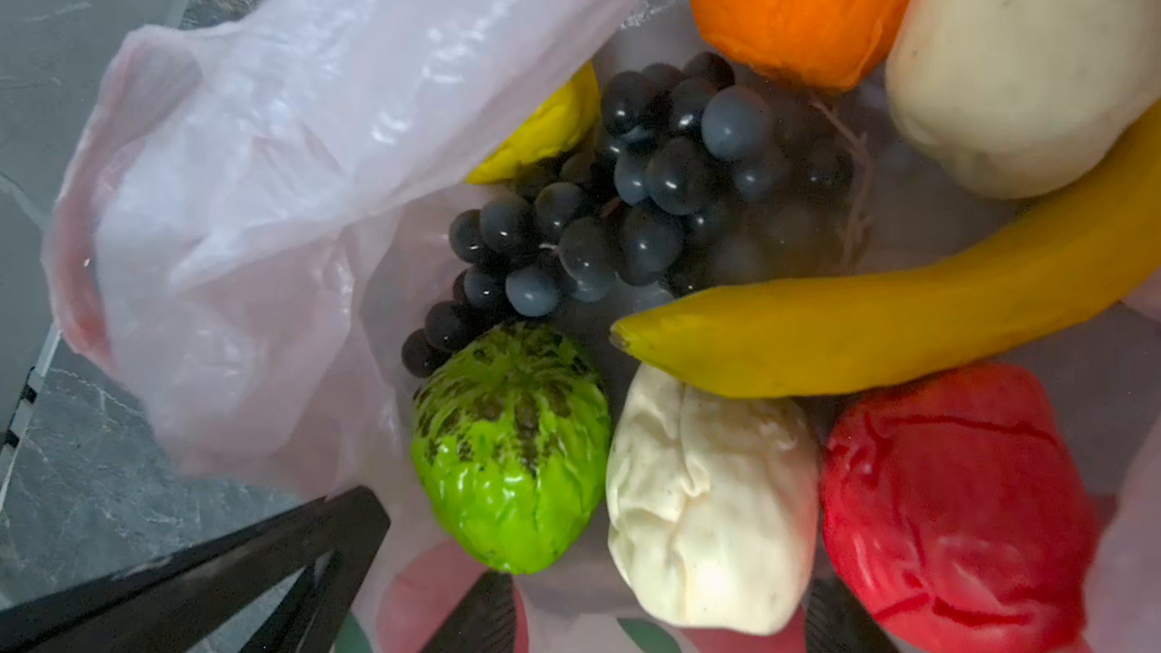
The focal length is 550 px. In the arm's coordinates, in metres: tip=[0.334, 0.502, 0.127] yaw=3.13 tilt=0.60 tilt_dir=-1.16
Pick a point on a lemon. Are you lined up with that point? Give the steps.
Lemon: at (560, 123)
Spot straight below the gripper: (706, 506)
Error right in the picture ~ -0.051 m
Error up in the picture ~ 0.105 m
Picture right, in the arm's axes = (cos(yaw), sin(yaw)) = (cos(3.13), sin(3.13)) = (-1.000, 0.012)
Picture up, in the arm's axes = (-sin(yaw), cos(yaw)) = (-0.012, -1.000)
Move = error right * picture right + error up * picture up = -0.051 * (-1.000, 0.012) + 0.105 * (-0.012, -1.000) = (0.050, -0.106) m
New position = tip + move = (0.334, 0.502) + (0.050, -0.106) = (0.384, 0.396) m
Length of the move = sqrt(0.050**2 + (-0.106)**2) = 0.117 m
Lined up (within 0.02 m)? 0.117 >= 0.02, so no
